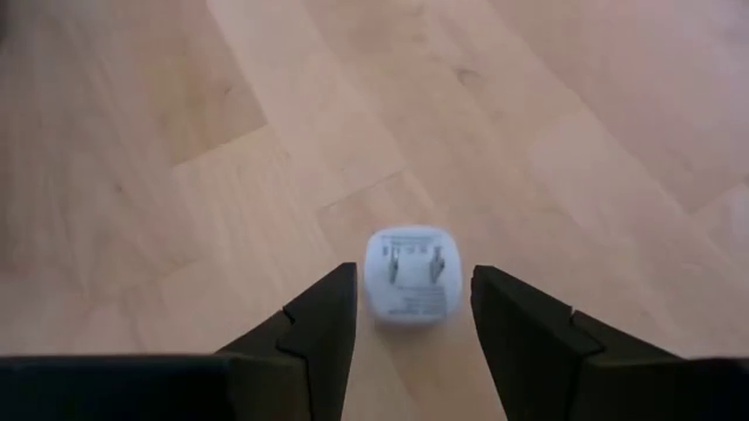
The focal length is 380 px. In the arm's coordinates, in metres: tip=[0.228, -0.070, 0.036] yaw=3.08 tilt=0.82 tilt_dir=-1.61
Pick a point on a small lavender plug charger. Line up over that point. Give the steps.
Small lavender plug charger: pixel (405, 275)
Where the gripper would land: (413, 277)
Error right in the image ≈ -0.003 m
Error up in the image ≈ 0.001 m
Image right, in the arm's axes = (cos(yaw), sin(yaw)) = (cos(3.08), sin(3.08)) = (-0.998, 0.062)
Image up, in the arm's axes = (-sin(yaw), cos(yaw)) = (-0.062, -0.998)
Move = error right · image right + error up · image up = -0.003 · (-0.998, 0.062) + 0.001 · (-0.062, -0.998) = (0.003, -0.001) m
New position = tip + move = (0.228, -0.070) + (0.003, -0.001) = (0.231, -0.071) m
Distance to move = √(0.003² + (-0.001)²) = 0.003 m
Lined up already (within 0.02 m)? 0.003 < 0.02, so yes
